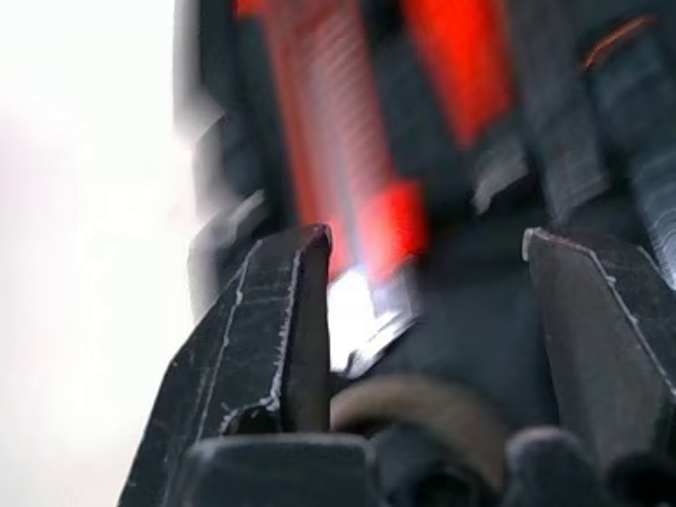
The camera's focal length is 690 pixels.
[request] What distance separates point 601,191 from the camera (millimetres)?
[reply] I'd say 163 mm.
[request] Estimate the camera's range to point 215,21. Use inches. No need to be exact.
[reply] Point 215,21 sits about 8 in away.
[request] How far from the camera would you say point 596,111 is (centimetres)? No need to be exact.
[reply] Depth: 17 cm.
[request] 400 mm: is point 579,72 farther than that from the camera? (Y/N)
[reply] N.
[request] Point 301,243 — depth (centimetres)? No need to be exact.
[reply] It's about 9 cm away.
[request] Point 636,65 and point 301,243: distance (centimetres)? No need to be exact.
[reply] I get 13 cm.
